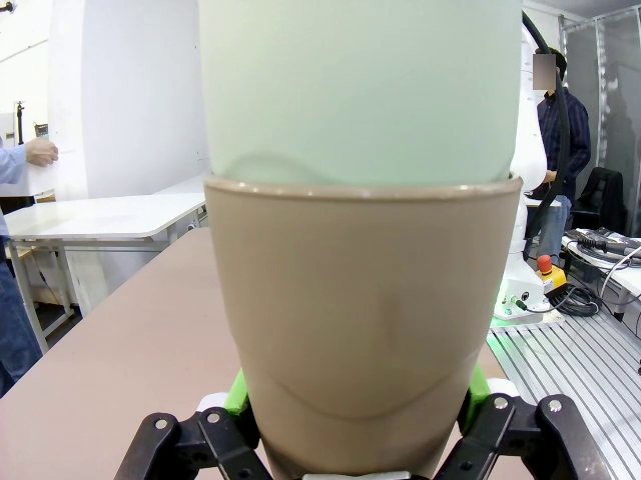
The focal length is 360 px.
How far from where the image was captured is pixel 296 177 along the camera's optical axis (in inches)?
2.54

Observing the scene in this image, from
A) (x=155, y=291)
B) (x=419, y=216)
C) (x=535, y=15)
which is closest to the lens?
(x=419, y=216)

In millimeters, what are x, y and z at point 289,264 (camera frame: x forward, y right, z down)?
(67, -6, 3)

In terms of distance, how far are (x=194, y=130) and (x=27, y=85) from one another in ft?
6.457

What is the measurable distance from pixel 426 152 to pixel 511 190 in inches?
0.86

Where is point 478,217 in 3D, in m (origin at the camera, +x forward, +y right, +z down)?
(0.064, 0.030, -0.005)

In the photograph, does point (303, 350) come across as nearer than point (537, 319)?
Yes

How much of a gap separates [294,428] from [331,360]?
0.028m

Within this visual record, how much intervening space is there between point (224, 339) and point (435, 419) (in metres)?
0.415

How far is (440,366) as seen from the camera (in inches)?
3.04

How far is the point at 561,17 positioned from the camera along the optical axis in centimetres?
273.8

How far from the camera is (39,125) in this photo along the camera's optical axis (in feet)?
8.324

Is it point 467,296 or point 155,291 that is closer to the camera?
point 467,296

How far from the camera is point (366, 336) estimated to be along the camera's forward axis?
2.76 inches

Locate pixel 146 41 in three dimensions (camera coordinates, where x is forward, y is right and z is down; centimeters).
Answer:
(201.5, -120.0, -140.8)

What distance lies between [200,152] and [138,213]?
2.188m

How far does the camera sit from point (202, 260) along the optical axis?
745 mm

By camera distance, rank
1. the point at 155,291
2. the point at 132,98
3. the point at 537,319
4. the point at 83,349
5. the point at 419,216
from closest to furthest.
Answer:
the point at 419,216 < the point at 83,349 < the point at 155,291 < the point at 537,319 < the point at 132,98

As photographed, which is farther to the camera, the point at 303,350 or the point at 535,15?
the point at 535,15

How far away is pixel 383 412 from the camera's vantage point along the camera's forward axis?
0.259 ft

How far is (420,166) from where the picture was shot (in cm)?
6.1

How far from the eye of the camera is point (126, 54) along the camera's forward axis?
5.928 feet
